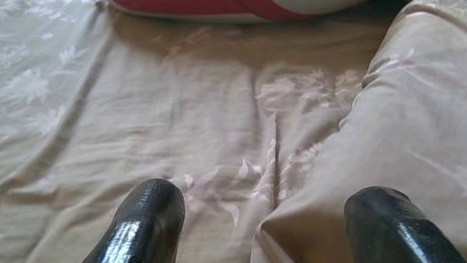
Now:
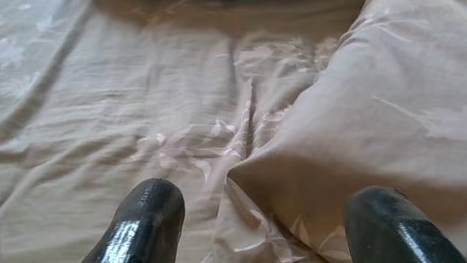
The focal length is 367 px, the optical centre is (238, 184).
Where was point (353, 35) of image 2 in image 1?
[379, 78]
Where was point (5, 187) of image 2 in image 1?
[36, 231]
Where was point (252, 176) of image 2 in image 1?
[287, 230]
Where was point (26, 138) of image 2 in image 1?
[55, 177]
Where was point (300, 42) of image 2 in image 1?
[320, 75]
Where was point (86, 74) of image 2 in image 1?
[111, 108]
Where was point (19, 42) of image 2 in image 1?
[43, 74]
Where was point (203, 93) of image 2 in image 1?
[228, 130]
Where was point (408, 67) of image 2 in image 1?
[439, 117]
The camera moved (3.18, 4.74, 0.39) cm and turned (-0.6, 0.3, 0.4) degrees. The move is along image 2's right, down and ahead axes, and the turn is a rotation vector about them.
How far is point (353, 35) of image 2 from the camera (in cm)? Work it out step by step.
In image 1: (379, 78)
Lens distortion: small
Corrected for the turn = (379, 78) rotated by (0.6, -0.3, -0.4) degrees = (376, 73)
Disparity in y = 73 − 35 = 38 px
Pixels from centre = 73 − 184 = -111 px
Depth = (focal length × move down − pixels from centre × move ahead) ÷ disparity = (367 × 4.74 − (-111) × 0.39) ÷ 38 = (1739.58 − (-43.29)) ÷ 38 = 1782.87 ÷ 38 = 46.9 cm
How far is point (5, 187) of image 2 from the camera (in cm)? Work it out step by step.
In image 1: (36, 231)
Lens distortion: small
Corrected for the turn = (36, 231) rotated by (0.6, -0.3, -0.4) degrees = (34, 229)
Disparity in y = 229 − 187 = 42 px
Pixels from centre = 229 − 184 = 45 px
Depth = (focal length × move down − pixels from centre × move ahead) ÷ disparity = (367 × 4.74 − 45 × 0.39) ÷ 42 = (1739.58 − 17.55) ÷ 42 = 1722.03 ÷ 42 = 41.0 cm
